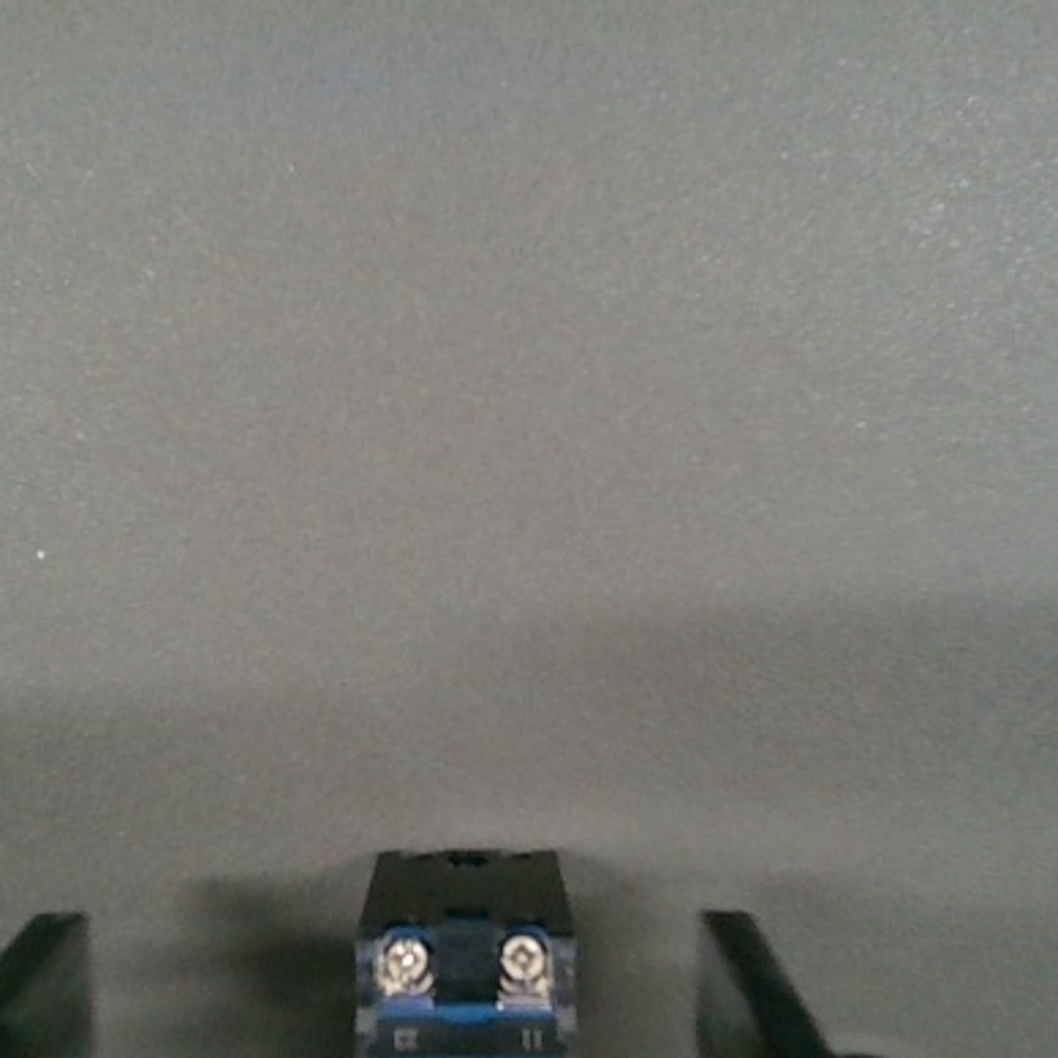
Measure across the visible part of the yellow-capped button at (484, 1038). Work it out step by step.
Real size ≈ 3.1 cm
Opposite edges: (354, 1038), (577, 1038)
Apparent size = 577 - 354 = 223 px
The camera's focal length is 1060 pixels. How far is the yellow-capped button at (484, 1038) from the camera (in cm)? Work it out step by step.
Depth = focal length · real size / apparent size = 1060 · 3.1 / 223 = 14.7 cm
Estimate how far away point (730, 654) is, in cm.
17.1
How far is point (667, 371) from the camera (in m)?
0.167
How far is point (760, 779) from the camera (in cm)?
17.3
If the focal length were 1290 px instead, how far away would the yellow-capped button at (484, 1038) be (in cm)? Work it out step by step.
Depth = focal length · real size / apparent size = 1290 · 3.1 / 223 = 17.9 cm
